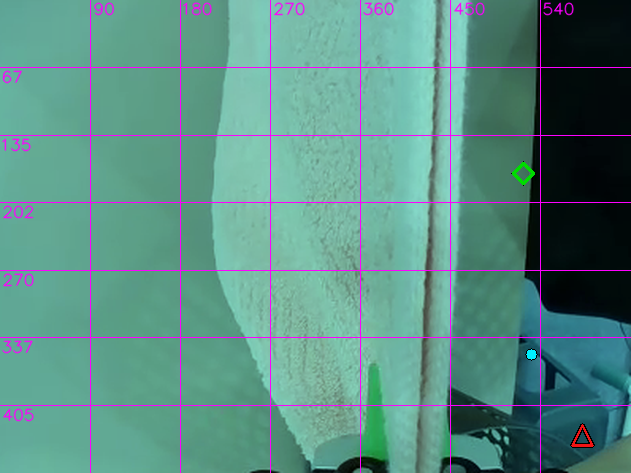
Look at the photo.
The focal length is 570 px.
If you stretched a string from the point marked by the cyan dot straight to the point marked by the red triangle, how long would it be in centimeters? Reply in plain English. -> Estimated: 33.0 centimeters.
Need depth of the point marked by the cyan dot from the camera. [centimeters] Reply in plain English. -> I'd say 157.2 centimeters.
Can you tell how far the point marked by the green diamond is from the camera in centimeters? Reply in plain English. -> Its depth is about 59.7 centimeters.
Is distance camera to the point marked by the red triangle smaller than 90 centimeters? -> No.
